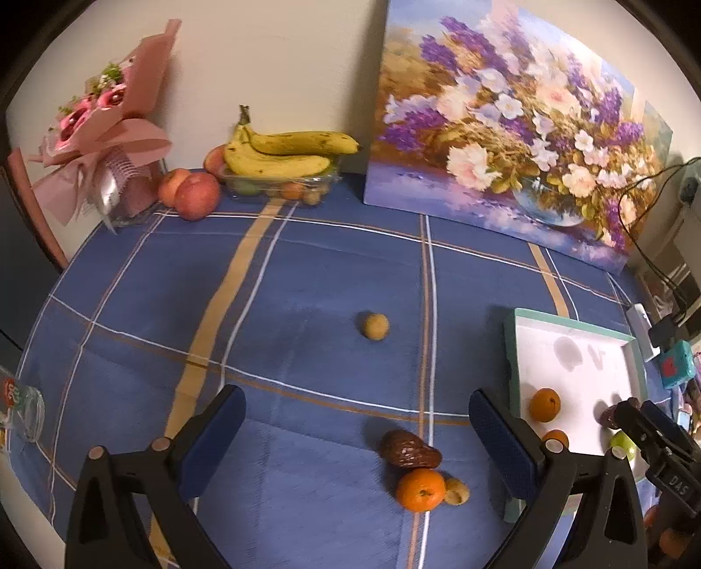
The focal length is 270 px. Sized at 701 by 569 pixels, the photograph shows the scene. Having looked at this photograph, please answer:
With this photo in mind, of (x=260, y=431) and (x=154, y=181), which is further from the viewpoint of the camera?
(x=154, y=181)

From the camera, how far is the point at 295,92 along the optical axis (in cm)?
32.5

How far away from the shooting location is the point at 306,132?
33.3 cm

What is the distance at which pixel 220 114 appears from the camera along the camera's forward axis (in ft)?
1.139

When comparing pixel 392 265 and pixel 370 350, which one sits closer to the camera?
pixel 370 350

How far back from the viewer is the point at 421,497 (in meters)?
0.160

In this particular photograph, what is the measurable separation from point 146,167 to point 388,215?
1.268ft

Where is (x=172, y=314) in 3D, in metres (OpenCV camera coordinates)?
(-0.208, 0.008, 0.257)

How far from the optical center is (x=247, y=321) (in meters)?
0.263

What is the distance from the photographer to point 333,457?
199 millimetres

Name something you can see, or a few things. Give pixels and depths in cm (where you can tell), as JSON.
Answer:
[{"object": "small tan fruit", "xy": [457, 491], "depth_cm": 17.0}, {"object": "pink bouquet", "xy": [101, 131]}, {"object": "brown fruit", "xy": [410, 449], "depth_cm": 18.4}, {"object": "flower painting", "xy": [504, 131], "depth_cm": 27.6}]

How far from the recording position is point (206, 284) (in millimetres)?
284

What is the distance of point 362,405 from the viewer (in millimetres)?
227

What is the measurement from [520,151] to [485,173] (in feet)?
0.229

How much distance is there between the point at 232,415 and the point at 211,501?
0.529 feet

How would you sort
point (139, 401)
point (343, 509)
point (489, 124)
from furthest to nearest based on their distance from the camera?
1. point (489, 124)
2. point (139, 401)
3. point (343, 509)

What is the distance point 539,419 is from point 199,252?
0.448 metres

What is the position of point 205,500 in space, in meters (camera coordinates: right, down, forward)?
(-0.128, 0.166, 0.161)
